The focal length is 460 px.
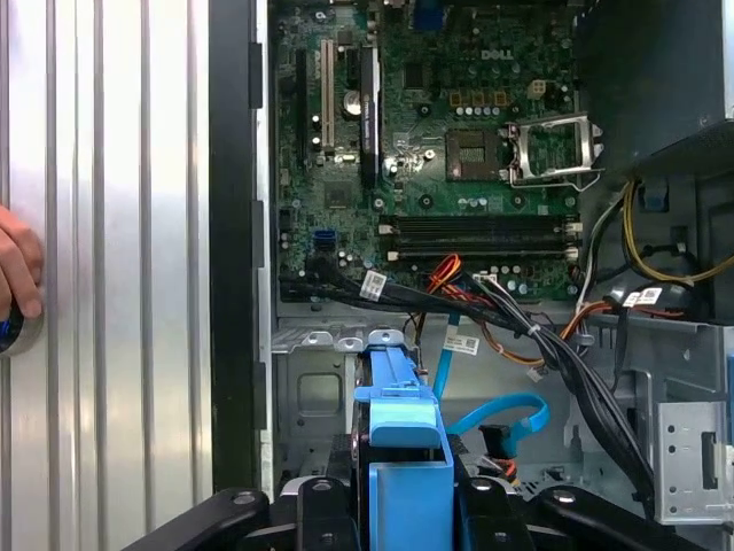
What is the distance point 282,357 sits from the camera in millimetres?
379

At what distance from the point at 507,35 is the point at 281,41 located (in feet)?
0.613

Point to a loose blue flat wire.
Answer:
(525,401)

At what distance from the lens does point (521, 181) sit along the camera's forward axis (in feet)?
1.209

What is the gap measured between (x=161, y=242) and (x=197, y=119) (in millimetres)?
110

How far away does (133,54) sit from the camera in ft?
1.270

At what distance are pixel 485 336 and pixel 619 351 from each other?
0.303ft

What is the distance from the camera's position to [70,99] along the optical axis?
38.4 centimetres

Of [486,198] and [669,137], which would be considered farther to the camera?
[486,198]

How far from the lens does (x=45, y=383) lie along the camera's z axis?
381 millimetres

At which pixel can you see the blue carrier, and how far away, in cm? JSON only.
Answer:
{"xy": [401, 419], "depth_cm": 11.7}

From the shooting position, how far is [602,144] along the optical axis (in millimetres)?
346

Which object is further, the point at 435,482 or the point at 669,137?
the point at 669,137

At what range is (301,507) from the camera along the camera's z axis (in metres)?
0.100

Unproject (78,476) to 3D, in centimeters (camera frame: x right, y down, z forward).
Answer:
(-24.1, 16.6, 38.0)

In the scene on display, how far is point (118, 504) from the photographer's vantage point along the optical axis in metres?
0.380

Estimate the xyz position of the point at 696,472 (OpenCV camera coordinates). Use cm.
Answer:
(16.6, 9.6, 22.5)

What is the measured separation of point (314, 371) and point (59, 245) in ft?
0.795

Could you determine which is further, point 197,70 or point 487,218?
point 197,70
